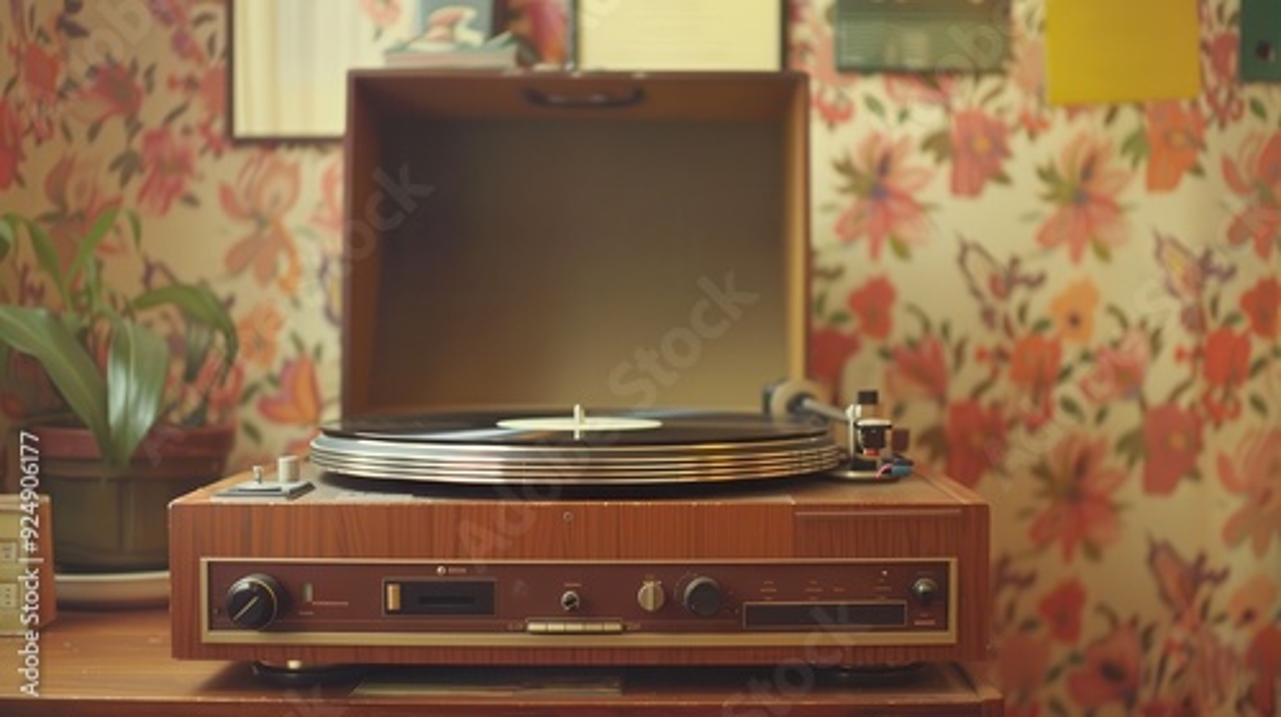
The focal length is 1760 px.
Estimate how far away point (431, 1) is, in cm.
134.0
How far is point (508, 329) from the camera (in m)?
1.305
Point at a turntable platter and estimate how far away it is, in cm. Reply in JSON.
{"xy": [575, 449], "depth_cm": 96.8}
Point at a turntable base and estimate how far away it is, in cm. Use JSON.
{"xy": [585, 577], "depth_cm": 95.3}
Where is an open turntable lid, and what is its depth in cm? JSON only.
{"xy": [575, 239], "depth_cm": 130.6}
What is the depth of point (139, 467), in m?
1.182
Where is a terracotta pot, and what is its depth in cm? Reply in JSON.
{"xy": [124, 495], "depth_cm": 118.0}
